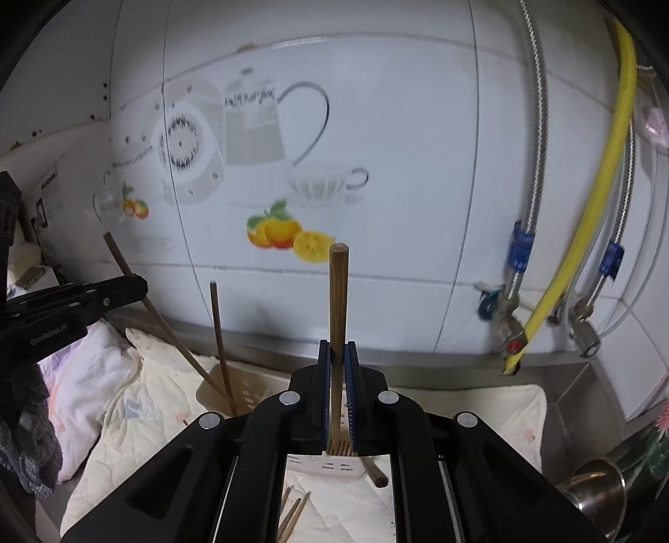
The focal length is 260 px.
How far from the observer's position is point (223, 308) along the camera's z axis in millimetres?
348

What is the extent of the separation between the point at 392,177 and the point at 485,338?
0.788 ft

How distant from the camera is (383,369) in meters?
0.322

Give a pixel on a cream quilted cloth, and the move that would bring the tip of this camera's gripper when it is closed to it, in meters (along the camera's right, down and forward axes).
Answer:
[481,401], offset (0.218, 0.138, 0.178)

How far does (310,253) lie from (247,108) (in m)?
0.169

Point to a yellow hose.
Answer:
(597, 197)

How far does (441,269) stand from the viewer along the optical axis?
25.7cm

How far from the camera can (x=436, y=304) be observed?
0.924 feet

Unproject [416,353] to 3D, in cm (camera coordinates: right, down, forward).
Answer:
(11.1, 9.3, 32.5)

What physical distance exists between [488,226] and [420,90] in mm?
146

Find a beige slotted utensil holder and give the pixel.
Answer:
(234,389)

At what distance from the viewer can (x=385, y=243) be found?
25.4cm

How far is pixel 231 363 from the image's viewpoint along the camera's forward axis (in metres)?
0.354

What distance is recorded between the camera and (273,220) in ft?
0.856

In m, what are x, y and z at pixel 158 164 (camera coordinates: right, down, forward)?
(-0.218, -0.148, 0.240)

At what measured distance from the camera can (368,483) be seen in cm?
26.6

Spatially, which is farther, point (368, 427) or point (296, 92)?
point (296, 92)

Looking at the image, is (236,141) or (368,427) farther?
(236,141)

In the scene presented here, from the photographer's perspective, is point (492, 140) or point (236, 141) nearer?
point (492, 140)

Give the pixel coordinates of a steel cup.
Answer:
[598, 489]

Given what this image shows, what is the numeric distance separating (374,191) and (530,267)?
0.197m
